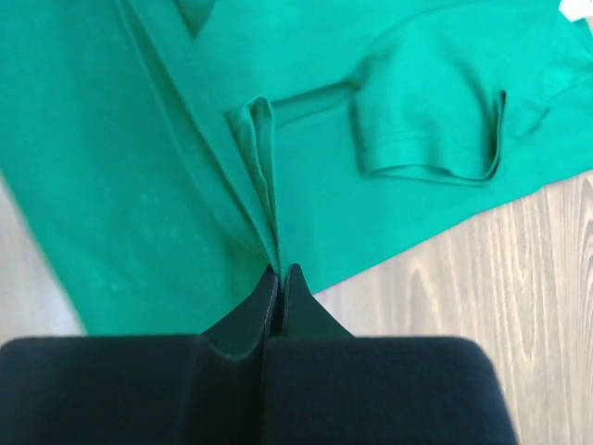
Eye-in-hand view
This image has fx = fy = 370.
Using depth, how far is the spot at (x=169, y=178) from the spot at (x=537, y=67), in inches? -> 11.3 in
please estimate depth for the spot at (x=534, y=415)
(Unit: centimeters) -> 29.5 cm
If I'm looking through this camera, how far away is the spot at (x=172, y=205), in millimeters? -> 210 mm
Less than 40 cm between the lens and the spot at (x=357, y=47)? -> Yes
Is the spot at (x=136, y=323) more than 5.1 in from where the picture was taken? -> Yes
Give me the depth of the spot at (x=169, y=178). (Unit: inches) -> 8.3 in
